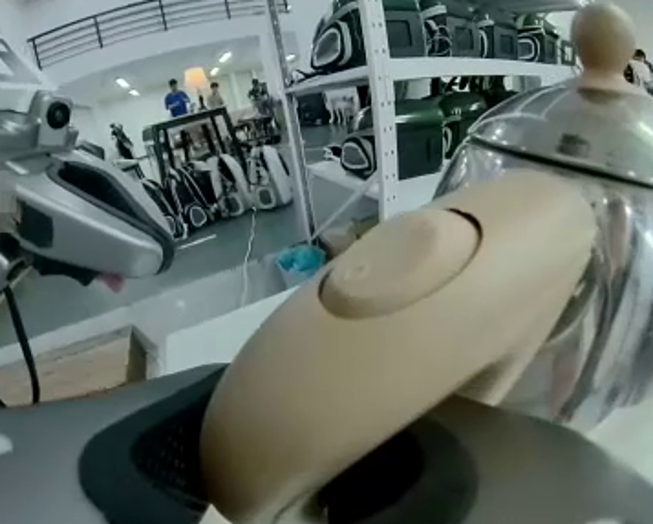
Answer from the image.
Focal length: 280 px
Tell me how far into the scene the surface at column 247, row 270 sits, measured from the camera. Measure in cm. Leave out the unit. 127.7
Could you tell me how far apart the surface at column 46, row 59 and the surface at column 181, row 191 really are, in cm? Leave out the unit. 652.7
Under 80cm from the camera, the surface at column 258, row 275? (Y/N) N
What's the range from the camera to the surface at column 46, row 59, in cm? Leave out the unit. 315.9
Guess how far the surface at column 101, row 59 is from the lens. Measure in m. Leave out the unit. 3.783
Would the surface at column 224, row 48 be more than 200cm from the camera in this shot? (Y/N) Y
